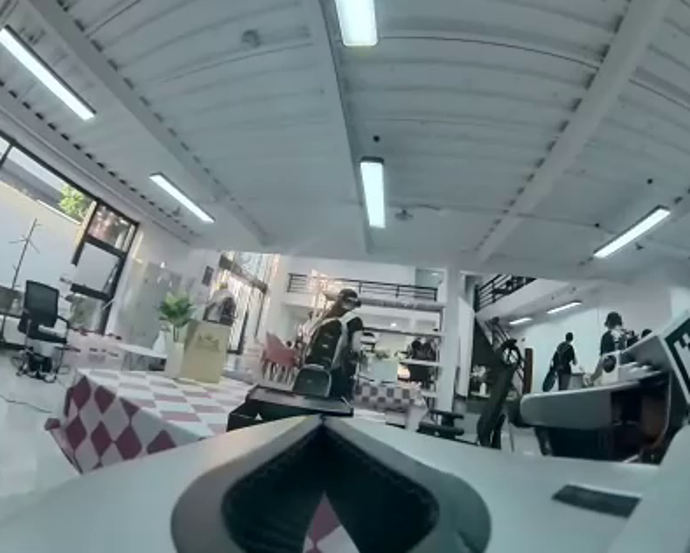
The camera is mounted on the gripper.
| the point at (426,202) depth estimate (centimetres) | 324 |
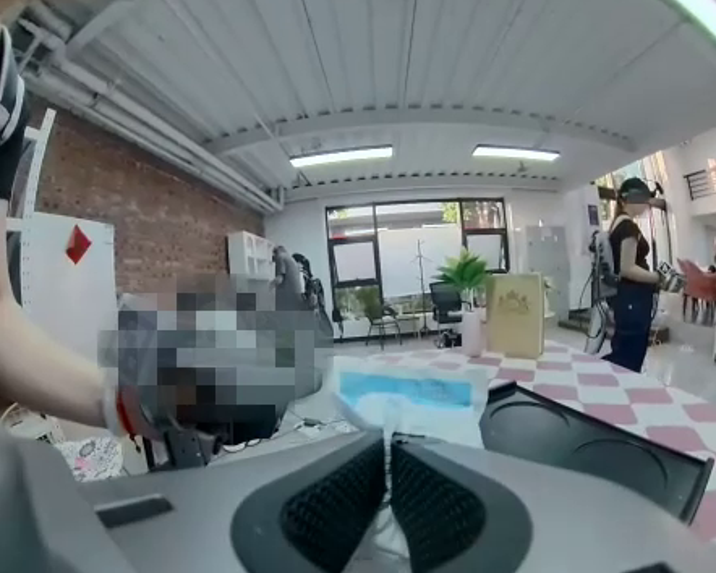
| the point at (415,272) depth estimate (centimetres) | 428 |
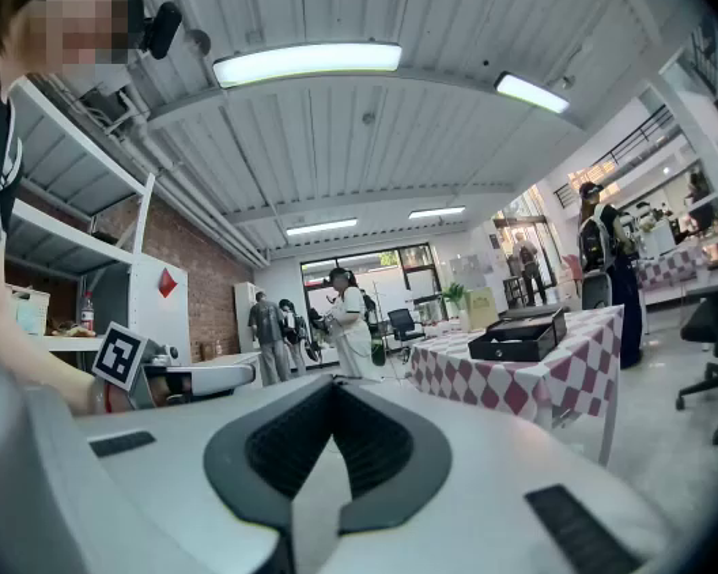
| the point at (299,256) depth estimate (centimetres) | 474 |
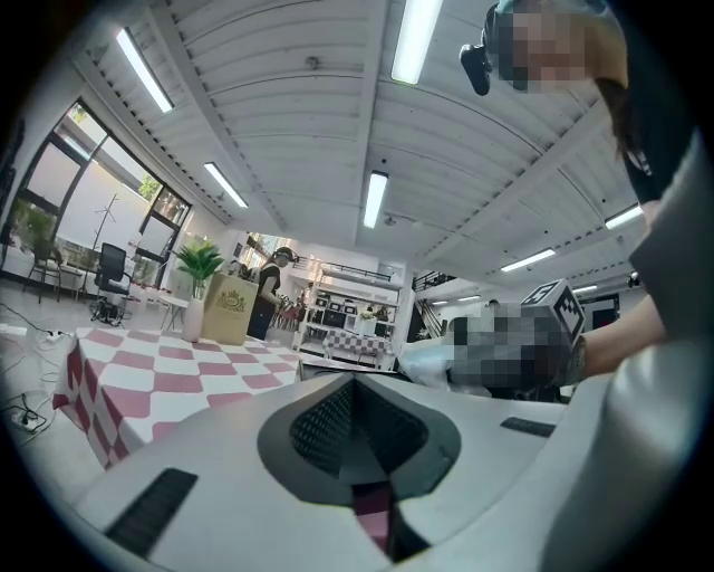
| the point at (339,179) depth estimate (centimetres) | 236 |
